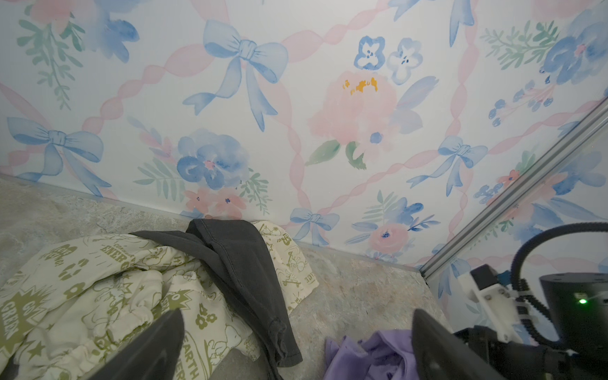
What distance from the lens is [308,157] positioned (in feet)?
1.786

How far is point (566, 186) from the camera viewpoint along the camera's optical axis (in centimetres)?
62.1

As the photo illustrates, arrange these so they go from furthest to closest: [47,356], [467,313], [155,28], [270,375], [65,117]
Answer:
[467,313] > [65,117] > [155,28] > [270,375] > [47,356]

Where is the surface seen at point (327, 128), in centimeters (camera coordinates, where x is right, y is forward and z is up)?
(5.1, 51.2, 12.6)

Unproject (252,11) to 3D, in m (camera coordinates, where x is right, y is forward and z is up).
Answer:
(-0.084, 0.372, 0.270)

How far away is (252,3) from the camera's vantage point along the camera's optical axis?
0.367 metres

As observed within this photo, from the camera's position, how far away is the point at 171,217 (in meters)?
0.532

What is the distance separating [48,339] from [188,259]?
0.161 metres

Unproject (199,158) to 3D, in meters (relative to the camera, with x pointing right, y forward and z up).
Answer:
(-0.227, 0.496, 0.064)

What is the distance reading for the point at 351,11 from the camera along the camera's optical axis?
39.8 centimetres

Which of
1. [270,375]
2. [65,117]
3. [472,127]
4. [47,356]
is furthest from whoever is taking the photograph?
[472,127]

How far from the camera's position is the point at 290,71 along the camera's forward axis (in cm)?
43.3

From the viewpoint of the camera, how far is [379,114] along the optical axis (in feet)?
1.690

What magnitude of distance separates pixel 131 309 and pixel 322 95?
17.05 inches

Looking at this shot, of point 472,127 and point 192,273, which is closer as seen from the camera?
point 192,273

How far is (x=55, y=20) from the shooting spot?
33.2 centimetres

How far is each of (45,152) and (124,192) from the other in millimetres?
144

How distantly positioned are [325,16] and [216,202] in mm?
429

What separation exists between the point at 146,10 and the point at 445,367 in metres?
0.500

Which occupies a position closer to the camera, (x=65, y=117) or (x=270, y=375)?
(x=270, y=375)

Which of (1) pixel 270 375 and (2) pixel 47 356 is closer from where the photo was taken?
(2) pixel 47 356

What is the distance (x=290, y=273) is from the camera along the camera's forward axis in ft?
1.809

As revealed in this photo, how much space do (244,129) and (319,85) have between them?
0.173 m
